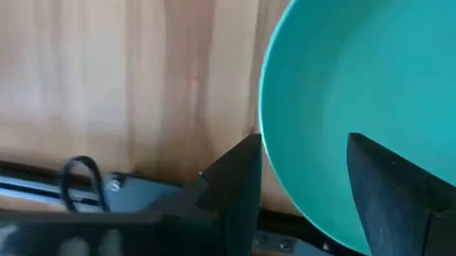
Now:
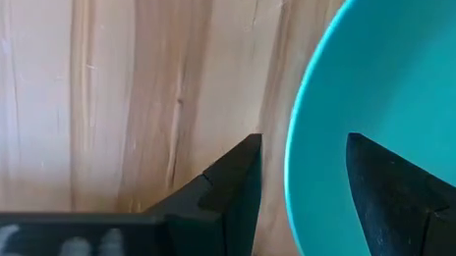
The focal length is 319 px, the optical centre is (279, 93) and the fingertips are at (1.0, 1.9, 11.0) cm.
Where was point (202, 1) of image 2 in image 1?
[208, 14]
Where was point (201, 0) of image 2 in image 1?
[207, 14]
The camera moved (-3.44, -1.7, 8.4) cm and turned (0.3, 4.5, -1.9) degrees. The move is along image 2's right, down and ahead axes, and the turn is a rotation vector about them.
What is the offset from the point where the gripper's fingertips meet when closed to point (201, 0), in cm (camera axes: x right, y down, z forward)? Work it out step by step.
Match in image 1: (207, 14)
Lens distortion: small
Corrected for the turn = (207, 14) rotated by (-0.3, -4.5, 1.9) degrees = (183, 11)
Shift in x = 183 - 201 = -18 px
Pixels from centre = 183 - 279 = -96 px
Depth = (focal length * move right - pixels from centre * move ahead) / shift = (319 * (-3.44) - (-96) * 8.4) / (-18) = (-1097.36 - (-806.4)) / (-18) = -290.96 / (-18) = 16.2 cm
Right of the camera = (x - centre x) * depth / focal length = (201 - 279) * 16.2 / 319 = -4.0 cm
Down from the camera = (y - centre y) * depth / focal length = (0 - 93) * 16.2 / 319 = -4.7 cm
From the fingertips = (right, down, depth) - fingertips = (-4.0, -4.7, 16.2) - (1.0, 1.9, 11.0) = (-5.0, -6.6, 5.2) cm
Would the fingertips close on that exact spot? no
